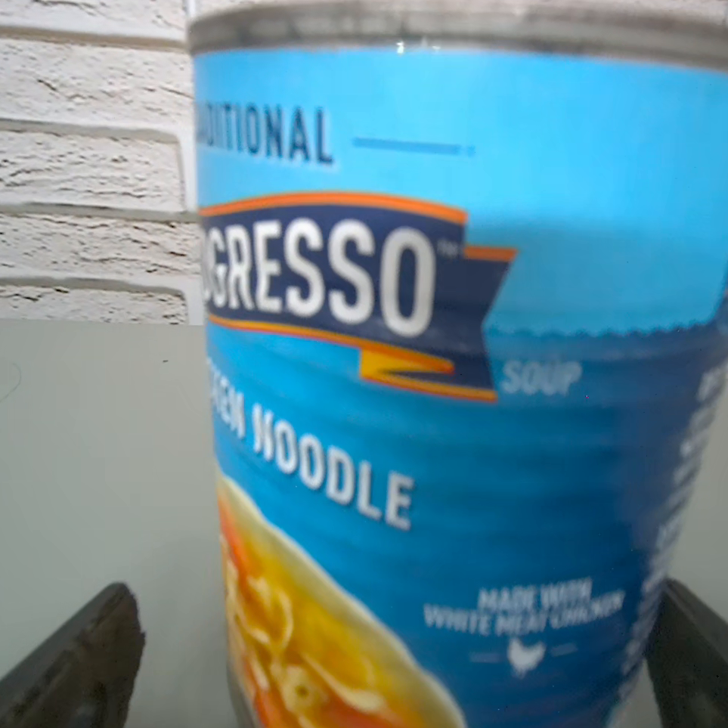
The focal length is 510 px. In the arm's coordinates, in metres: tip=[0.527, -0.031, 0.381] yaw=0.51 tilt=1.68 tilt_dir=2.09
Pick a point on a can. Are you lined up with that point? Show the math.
Can: at (492, 187)
Where the gripper would land if lowered straight down: (377, 705)
Gap right in the image ≈ 0.008 m
Gap up in the image ≈ -0.019 m (measured in the arm's xy plane; from this camera angle, the point appears above the landing spot)
Image right, in the arm's axes = (cos(yaw), sin(yaw)) = (cos(0.51), sin(0.51)) = (0.873, 0.488)
Image up, in the arm's axes = (-sin(yaw), cos(yaw)) = (-0.488, 0.873)
Move = gap right * image right + gap up * image up = 0.008 * (0.873, 0.488) + (-0.019) * (-0.488, 0.873) = (0.016, -0.013) m
New position = tip + move = (0.527, -0.031) + (0.016, -0.013) = (0.543, -0.044) m
Distance to move = sqrt(0.016^2 + (-0.013)^2) = 0.021 m
Lined up (within 0.02 m)? 0.021 >= 0.02, so no
